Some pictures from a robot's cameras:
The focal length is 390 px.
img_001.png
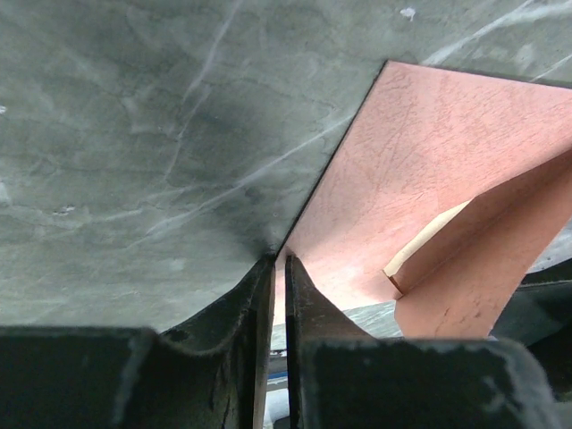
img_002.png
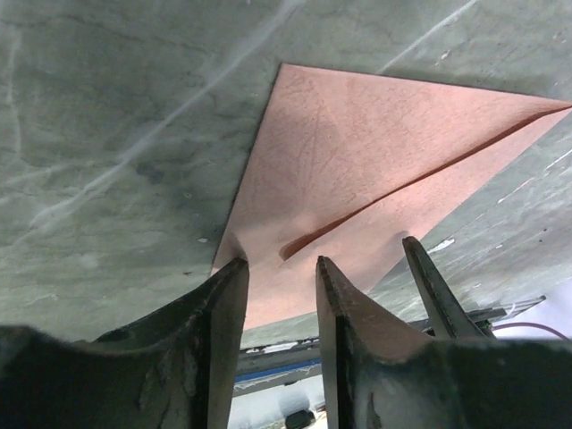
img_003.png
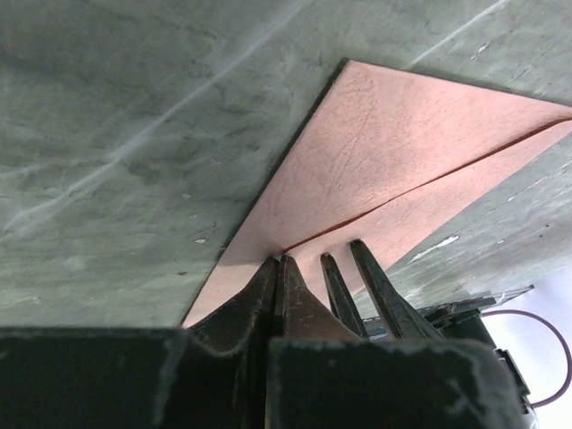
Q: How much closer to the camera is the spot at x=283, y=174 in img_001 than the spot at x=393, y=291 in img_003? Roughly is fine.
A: 3 cm
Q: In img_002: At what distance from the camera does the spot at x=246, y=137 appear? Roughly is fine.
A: 10 cm
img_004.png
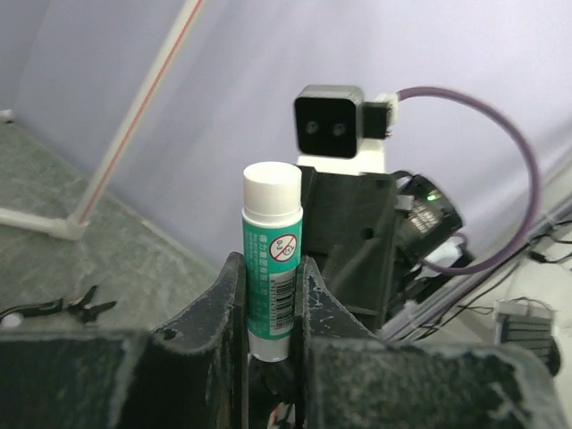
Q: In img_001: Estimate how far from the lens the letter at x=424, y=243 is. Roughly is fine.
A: 18 cm
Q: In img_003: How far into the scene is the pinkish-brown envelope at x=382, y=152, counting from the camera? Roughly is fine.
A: 11 cm
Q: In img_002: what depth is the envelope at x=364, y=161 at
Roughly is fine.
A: 12 cm
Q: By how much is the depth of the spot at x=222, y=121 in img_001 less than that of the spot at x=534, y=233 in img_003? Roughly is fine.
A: 20 cm
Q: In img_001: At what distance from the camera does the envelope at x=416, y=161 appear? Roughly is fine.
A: 12 cm
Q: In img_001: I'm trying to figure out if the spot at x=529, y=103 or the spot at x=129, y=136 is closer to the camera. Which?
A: the spot at x=129, y=136
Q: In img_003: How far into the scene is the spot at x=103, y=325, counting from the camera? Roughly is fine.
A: 15 cm
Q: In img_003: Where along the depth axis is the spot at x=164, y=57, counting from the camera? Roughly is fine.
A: 6 cm
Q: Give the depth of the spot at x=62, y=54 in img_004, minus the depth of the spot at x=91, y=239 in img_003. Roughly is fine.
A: 69 cm
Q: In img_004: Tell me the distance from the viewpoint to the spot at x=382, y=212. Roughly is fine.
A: 21 cm
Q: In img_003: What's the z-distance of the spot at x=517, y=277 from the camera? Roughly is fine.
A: 50 cm
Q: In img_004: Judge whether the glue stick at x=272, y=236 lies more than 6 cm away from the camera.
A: yes
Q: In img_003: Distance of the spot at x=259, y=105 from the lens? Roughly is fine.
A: 8 cm
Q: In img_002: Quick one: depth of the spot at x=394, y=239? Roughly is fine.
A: 18 cm
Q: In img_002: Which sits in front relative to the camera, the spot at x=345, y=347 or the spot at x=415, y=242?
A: the spot at x=345, y=347
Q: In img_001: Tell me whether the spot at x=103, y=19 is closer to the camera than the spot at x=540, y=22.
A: yes
